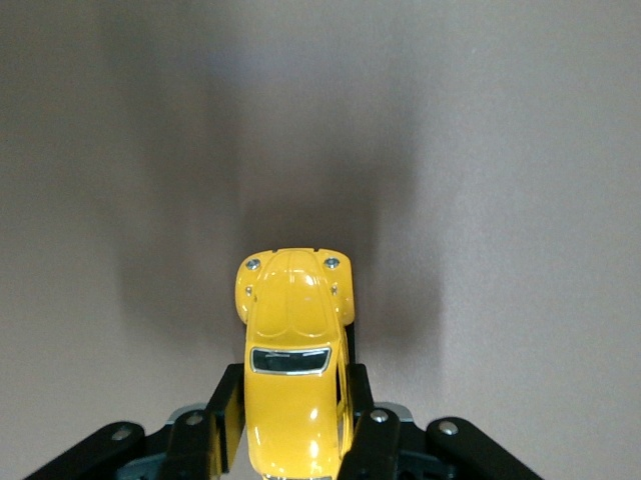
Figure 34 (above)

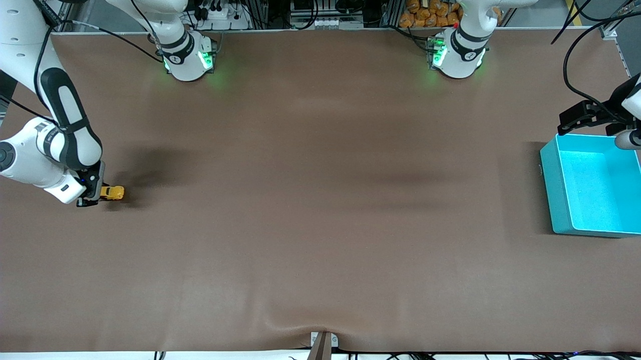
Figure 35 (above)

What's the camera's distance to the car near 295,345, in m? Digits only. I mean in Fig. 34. 0.134
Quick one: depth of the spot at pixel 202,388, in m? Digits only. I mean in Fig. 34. 0.175
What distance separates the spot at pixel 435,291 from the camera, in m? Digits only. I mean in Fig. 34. 0.163
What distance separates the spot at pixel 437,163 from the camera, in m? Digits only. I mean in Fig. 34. 0.156
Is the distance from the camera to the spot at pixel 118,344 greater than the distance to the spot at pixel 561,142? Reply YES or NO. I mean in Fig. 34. YES.
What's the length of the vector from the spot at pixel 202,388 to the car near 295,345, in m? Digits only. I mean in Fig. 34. 0.068
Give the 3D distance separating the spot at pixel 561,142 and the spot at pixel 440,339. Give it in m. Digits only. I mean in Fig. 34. 0.093
